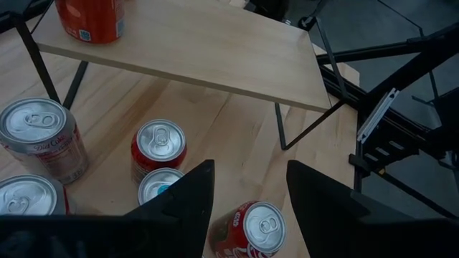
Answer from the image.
Lining my fingers up with the orange can at (91,17) takes a sideways move of 16.1 centimetres to the left.
Distance from the claw tips to the red Coca-Cola can at (158,145) is estimated at 17.8 centimetres.
Projected onto the approach axis, the distance from the fingertips to the orange can at (91,17) comes to 17.8 centimetres.
To face the orange can at (91,17) head-on, the arm should shift in its camera frame up.
